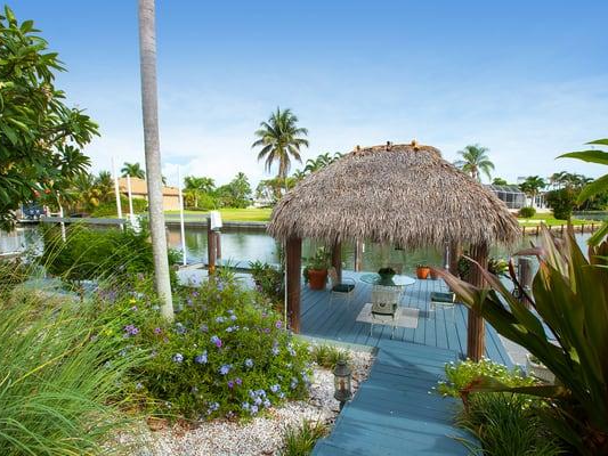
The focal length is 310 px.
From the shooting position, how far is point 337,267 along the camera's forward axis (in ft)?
25.1

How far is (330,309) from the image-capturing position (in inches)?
247

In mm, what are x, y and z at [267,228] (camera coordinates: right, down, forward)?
(-608, 6, 5274)

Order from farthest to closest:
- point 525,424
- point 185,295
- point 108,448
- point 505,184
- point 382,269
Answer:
point 505,184 > point 382,269 > point 185,295 > point 525,424 > point 108,448

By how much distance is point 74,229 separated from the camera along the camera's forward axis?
2915 millimetres

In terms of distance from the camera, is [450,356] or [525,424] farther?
[450,356]

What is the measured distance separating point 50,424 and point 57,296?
3.68 ft

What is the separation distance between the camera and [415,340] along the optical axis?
15.9 ft

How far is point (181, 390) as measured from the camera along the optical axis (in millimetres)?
2935

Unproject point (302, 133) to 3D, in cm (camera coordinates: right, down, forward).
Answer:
(-8, -1023, 3382)

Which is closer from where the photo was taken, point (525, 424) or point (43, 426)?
point (43, 426)

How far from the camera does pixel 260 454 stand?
8.36ft

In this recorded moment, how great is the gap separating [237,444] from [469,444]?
185cm

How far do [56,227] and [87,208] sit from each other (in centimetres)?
2525

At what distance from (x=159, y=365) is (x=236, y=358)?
2.25 feet

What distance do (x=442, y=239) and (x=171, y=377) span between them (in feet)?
12.2

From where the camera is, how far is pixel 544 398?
2099mm

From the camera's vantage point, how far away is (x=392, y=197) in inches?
188

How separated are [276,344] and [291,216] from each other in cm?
224

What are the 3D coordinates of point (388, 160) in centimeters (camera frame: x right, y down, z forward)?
(147, -118, 536)

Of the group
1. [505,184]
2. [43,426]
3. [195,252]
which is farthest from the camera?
[505,184]

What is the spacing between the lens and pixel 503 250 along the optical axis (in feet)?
15.5

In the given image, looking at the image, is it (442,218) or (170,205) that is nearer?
(442,218)
